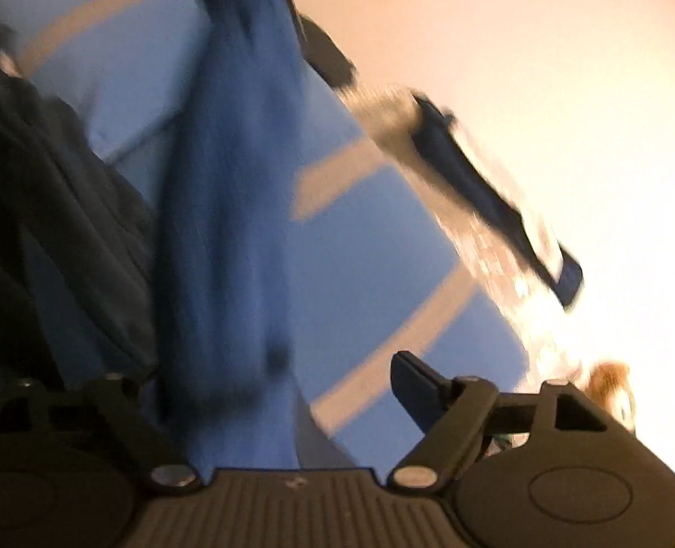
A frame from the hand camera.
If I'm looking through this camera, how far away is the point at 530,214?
about 59.4 cm
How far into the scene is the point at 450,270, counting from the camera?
about 51.3 cm
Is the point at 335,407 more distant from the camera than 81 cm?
no
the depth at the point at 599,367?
about 76.2 cm
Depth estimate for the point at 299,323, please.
about 44.5 cm
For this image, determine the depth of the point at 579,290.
about 63.7 cm
